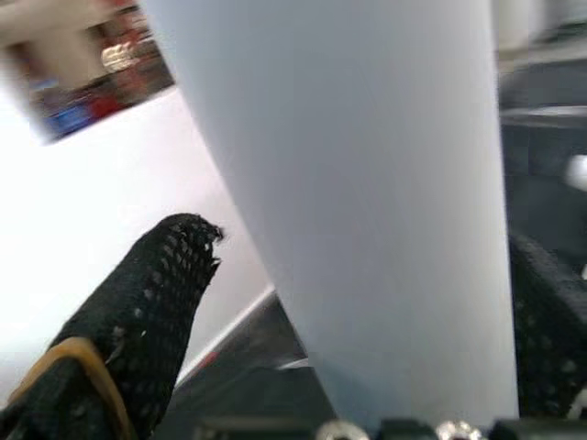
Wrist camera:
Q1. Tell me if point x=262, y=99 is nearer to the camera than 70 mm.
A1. yep

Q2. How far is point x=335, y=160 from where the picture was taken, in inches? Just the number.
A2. 1.3

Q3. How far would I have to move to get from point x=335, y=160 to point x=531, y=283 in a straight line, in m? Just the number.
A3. 0.049

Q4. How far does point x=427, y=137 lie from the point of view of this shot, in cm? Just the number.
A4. 3.3

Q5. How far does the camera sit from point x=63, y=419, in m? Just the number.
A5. 0.058

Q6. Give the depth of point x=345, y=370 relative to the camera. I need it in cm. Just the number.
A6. 5.6

